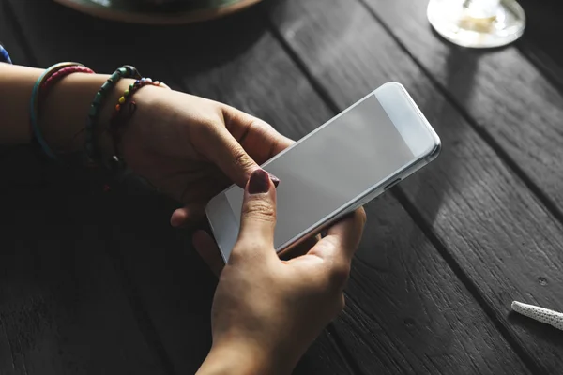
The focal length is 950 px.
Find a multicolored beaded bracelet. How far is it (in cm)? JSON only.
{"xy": [97, 106], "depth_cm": 55.7}
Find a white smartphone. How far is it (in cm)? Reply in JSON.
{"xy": [336, 169], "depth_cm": 53.0}
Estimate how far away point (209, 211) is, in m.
0.544
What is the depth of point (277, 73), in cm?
63.1
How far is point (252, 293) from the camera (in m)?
0.468
